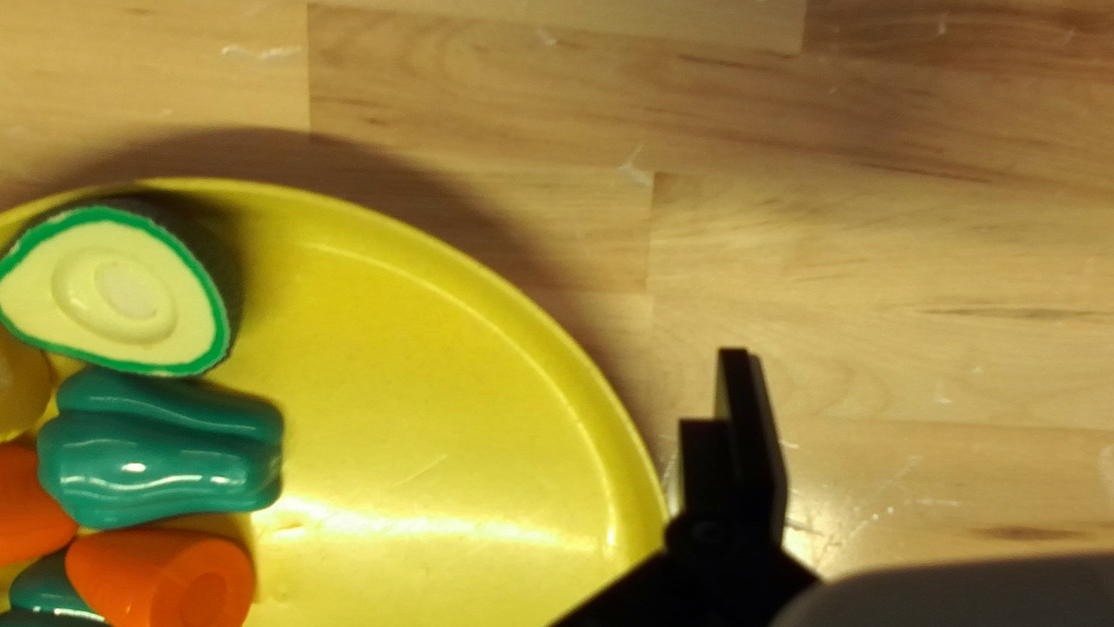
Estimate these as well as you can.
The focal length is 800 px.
Input: how wide is the pale round slice at pixel (107,286), more than 0.03 meters? Yes or no?
Output: Yes
Input: How far apart are the pale round slice at pixel (107,286) and the yellow plate at pixel (468,506) in real space, point to point (m)? Digits only.
Output: 0.113
